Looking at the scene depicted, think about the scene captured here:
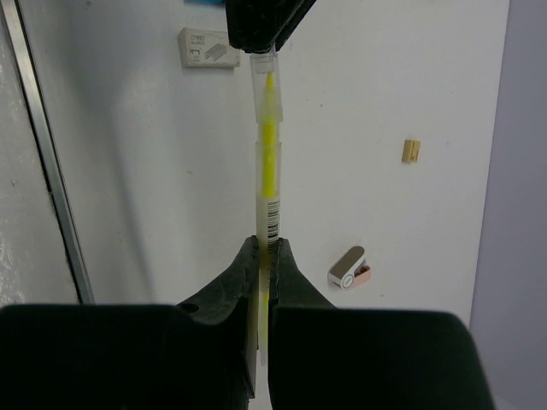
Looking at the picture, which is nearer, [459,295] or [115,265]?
[115,265]

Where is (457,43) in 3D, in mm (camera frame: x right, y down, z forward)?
(277, -250, 520)

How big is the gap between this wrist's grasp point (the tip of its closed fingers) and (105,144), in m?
0.218

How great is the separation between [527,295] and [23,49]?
0.834 meters

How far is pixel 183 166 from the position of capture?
0.334m

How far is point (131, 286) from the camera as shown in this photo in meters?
0.332

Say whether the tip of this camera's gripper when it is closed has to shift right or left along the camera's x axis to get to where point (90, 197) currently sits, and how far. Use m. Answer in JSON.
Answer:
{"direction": "left", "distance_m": 0.163}

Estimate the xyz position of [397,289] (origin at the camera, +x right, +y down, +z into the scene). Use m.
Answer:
(0.201, 0.149, 0.575)

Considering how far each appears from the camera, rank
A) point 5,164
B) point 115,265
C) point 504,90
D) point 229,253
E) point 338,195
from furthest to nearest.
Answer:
point 504,90 > point 338,195 > point 229,253 > point 115,265 > point 5,164

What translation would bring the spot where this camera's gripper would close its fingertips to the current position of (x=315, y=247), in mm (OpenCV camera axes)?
(53, 41, 303)

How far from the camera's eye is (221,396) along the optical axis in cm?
6.2

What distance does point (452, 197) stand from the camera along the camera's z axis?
606 mm

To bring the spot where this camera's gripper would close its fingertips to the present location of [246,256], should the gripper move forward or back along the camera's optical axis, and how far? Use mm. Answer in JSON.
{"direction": "back", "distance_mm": 34}

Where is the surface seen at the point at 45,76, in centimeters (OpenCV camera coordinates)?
(-18.5, -9.9, 26.0)

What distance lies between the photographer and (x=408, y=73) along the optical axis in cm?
47.5

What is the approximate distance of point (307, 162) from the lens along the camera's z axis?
0.413 meters

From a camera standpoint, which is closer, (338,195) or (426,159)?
(338,195)

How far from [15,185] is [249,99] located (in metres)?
0.221

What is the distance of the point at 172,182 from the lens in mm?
331

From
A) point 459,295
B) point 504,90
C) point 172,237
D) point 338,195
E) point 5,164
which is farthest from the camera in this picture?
point 459,295

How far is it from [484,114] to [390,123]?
0.253 metres

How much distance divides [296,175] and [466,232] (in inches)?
17.22

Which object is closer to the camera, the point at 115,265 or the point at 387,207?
the point at 115,265

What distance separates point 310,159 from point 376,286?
0.839 ft

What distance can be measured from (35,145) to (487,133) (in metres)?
0.690

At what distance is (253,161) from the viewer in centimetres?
37.4

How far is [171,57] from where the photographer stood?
30.6cm
